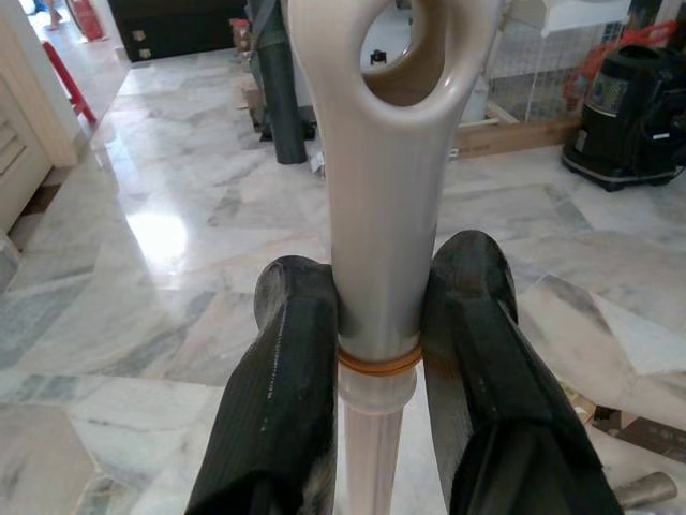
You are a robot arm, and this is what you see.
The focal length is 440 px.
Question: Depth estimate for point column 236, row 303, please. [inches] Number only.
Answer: 47.9

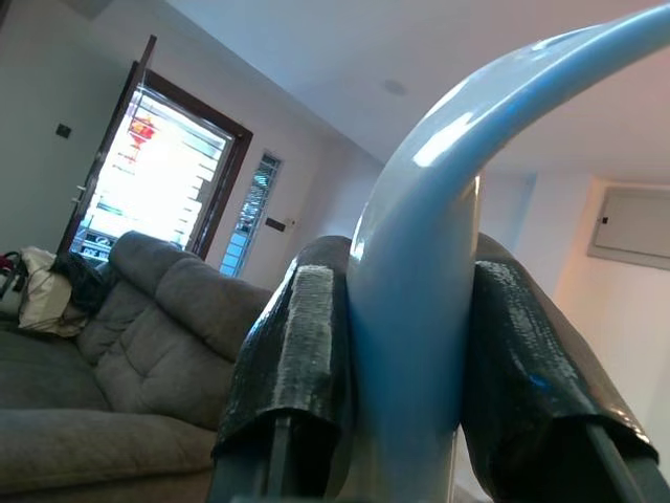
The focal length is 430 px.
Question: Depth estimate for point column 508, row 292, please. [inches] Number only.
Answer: 2.6

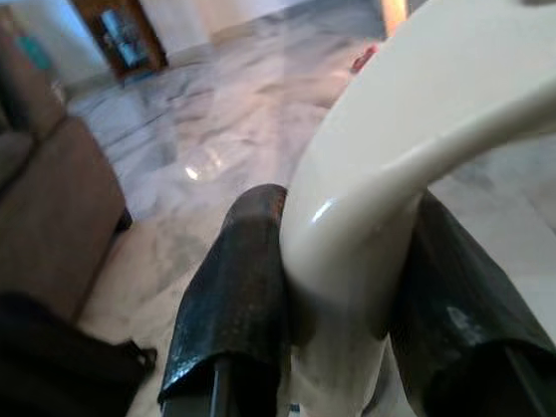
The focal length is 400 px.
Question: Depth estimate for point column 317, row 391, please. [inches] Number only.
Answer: 3.5

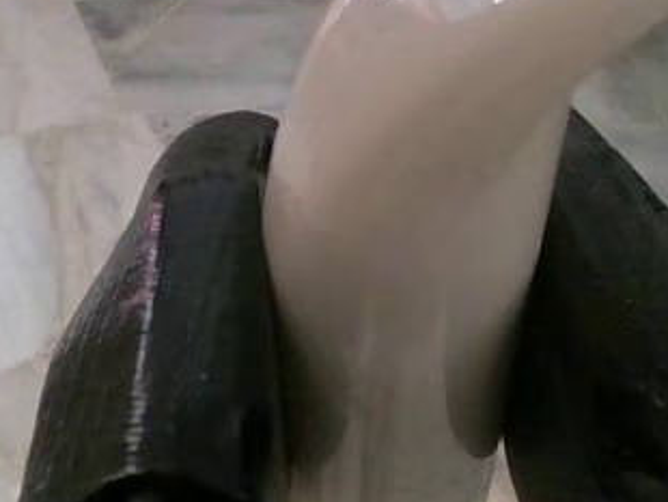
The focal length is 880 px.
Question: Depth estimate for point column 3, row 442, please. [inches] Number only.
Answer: 32.7

